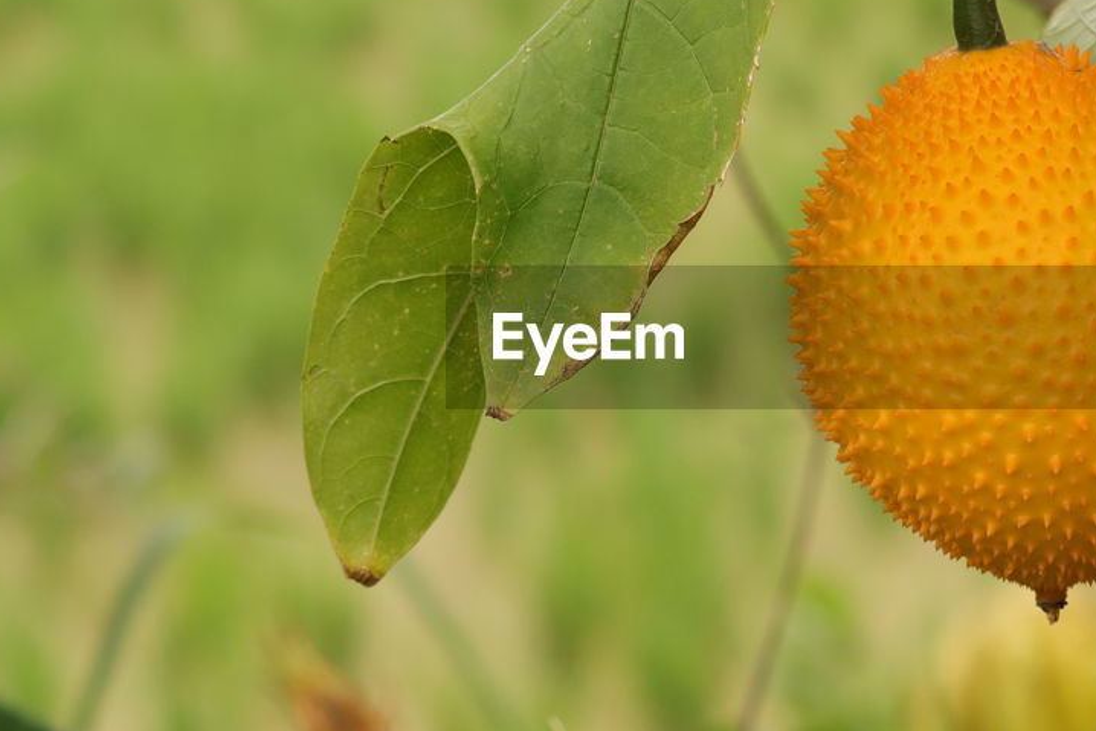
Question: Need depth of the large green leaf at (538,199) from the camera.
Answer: 21.8 inches

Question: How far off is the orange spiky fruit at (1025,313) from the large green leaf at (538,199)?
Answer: 4.2 inches

